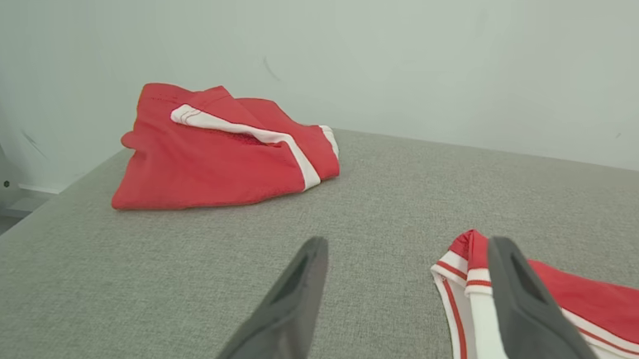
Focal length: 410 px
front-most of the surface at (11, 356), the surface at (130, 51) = the surface at (11, 356)
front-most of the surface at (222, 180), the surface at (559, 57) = the surface at (222, 180)
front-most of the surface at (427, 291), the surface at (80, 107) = the surface at (427, 291)
